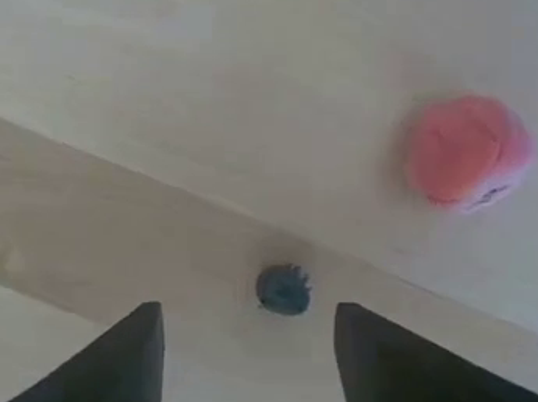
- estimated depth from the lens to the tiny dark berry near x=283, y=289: 15.1 centimeters.
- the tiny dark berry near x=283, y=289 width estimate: 1.6 centimeters.
